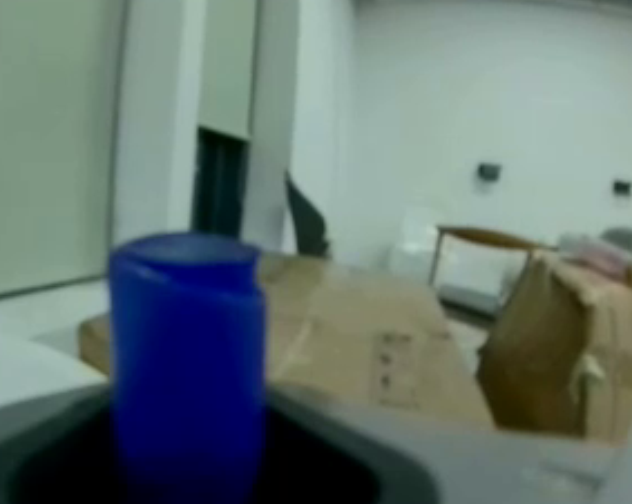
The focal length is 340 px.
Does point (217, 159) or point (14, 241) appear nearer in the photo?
point (14, 241)

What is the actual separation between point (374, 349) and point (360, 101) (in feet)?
8.85

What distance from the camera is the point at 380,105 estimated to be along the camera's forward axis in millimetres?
2780

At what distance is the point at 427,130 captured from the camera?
108.48 inches

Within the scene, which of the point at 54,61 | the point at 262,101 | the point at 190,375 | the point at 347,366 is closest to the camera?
the point at 190,375

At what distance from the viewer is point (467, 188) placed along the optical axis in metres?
2.77

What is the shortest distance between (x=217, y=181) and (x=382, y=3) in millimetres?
2369

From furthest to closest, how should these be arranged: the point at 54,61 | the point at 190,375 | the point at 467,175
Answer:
the point at 467,175, the point at 54,61, the point at 190,375

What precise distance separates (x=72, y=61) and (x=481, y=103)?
2914mm

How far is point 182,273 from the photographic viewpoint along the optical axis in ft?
0.20

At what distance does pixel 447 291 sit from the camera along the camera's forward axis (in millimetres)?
1362

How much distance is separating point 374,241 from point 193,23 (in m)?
2.42

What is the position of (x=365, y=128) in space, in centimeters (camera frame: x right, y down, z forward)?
(44.6, -101.6, 282.9)

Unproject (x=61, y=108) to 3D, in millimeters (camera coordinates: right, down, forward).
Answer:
(-563, -337, 574)

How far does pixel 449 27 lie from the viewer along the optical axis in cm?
258.3

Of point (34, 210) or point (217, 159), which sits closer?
point (34, 210)

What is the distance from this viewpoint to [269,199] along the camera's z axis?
1.54 meters

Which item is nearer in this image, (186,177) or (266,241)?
(186,177)

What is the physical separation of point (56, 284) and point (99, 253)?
14.9 centimetres

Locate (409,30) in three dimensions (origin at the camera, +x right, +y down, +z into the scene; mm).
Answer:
(909, -1809, 2639)

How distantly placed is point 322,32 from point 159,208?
1.59 metres

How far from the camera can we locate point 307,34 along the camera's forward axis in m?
1.51

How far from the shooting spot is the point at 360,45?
271.9cm
